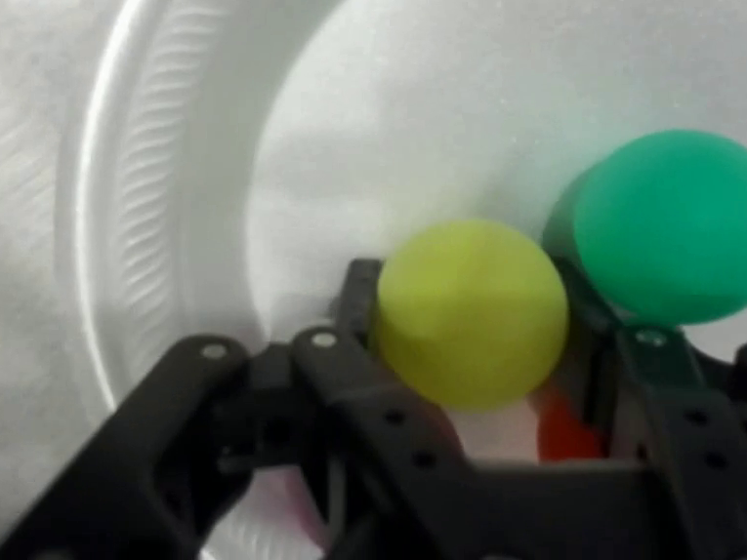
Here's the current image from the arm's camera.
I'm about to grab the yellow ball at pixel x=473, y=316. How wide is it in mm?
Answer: 39 millimetres.
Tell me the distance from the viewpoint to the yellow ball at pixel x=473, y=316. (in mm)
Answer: 141 millimetres.
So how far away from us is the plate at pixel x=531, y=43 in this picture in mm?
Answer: 160 millimetres.
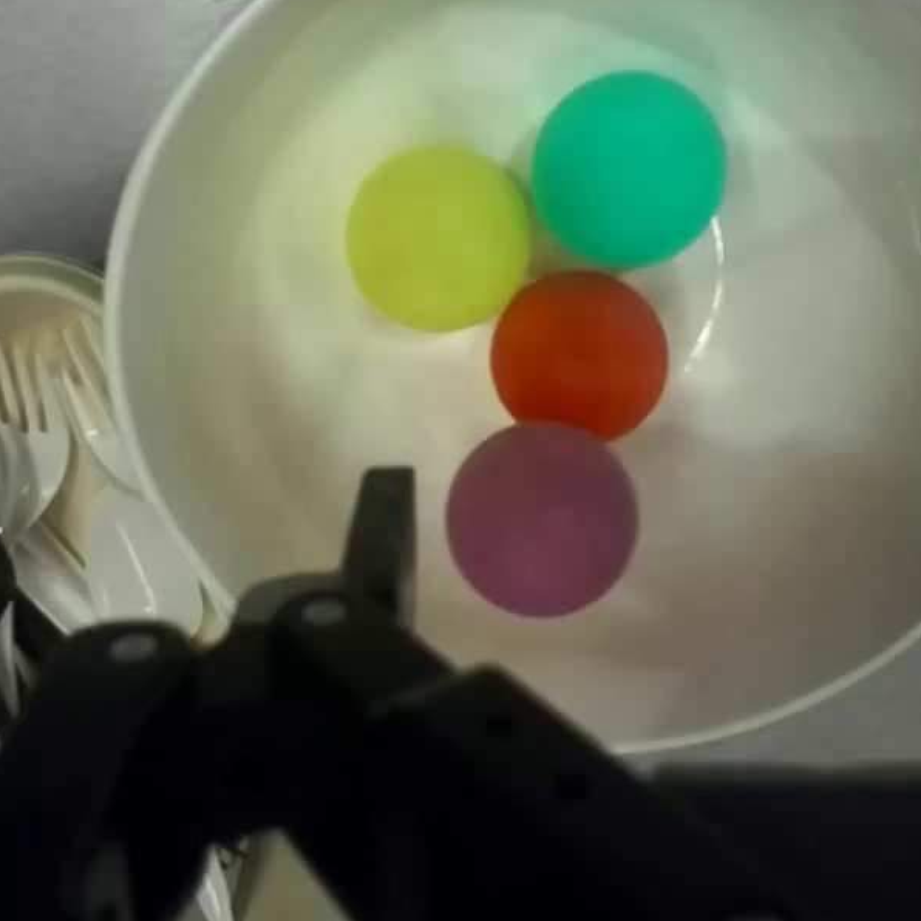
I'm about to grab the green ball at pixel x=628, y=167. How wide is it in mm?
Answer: 40 millimetres.
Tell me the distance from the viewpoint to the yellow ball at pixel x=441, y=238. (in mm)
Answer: 240 millimetres.
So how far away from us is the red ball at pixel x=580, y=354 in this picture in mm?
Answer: 242 millimetres.
